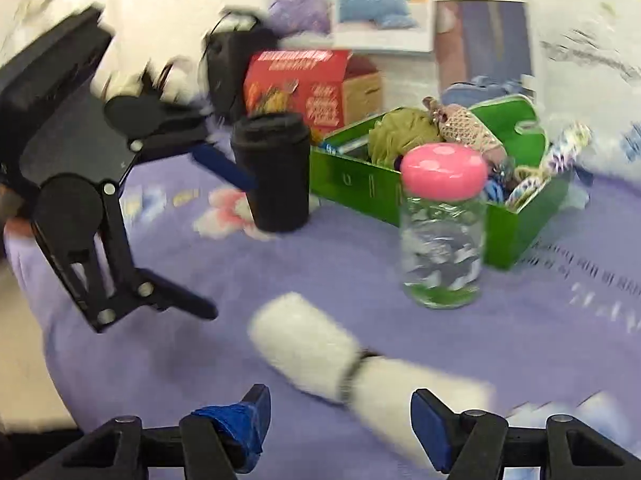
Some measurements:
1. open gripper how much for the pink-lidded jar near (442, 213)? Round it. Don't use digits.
six centimetres
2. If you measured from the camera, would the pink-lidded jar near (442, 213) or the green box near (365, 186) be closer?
the pink-lidded jar
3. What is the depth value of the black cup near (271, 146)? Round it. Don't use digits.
thirty-five centimetres
